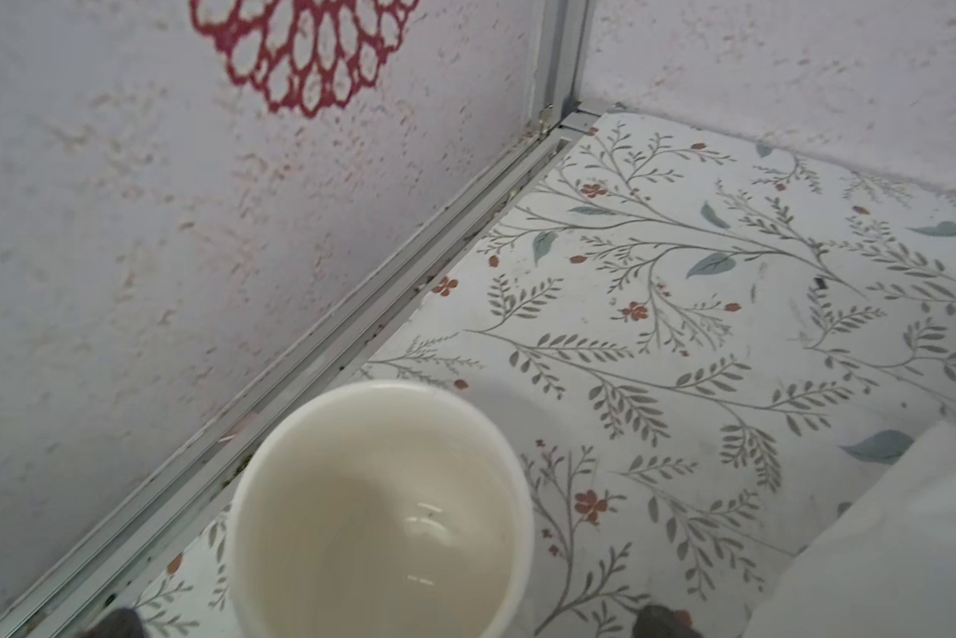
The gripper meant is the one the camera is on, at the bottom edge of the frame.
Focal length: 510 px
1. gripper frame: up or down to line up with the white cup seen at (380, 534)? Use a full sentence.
In the gripper frame, the vertical direction toward the white cup seen at (380, 534) is down.
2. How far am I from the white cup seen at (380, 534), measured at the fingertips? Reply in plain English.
Straight-line range from the fingertips to the white cup seen at (380, 534): 0.115 metres.
